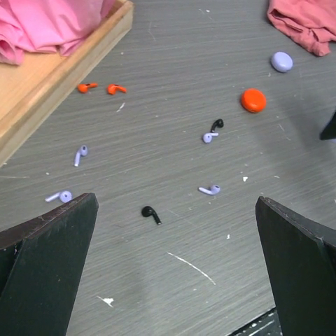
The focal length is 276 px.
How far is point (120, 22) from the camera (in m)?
0.476
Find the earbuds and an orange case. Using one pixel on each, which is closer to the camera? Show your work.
Earbuds: pixel (210, 191), depth ~ 43.1 cm
Orange case: pixel (253, 99), depth ~ 52.2 cm
Comparison: 43.1 < 52.2
Answer: earbuds
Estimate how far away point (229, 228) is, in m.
0.420
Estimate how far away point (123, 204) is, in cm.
39.0
